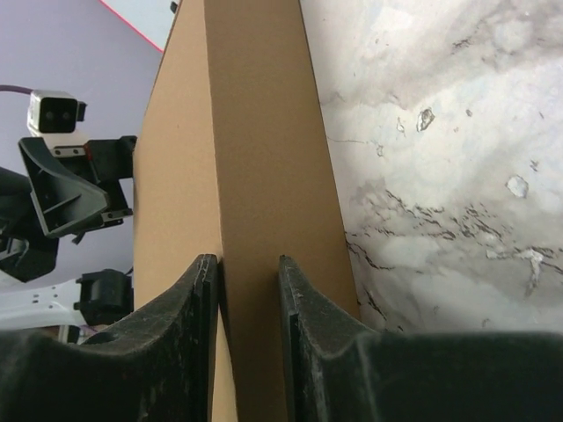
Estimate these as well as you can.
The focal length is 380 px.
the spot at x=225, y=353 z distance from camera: 13 cm
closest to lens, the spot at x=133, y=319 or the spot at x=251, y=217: The spot at x=133, y=319
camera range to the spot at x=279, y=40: 20 cm
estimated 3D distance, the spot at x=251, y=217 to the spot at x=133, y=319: 8 cm
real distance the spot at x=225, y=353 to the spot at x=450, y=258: 8 cm
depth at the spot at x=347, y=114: 18 cm
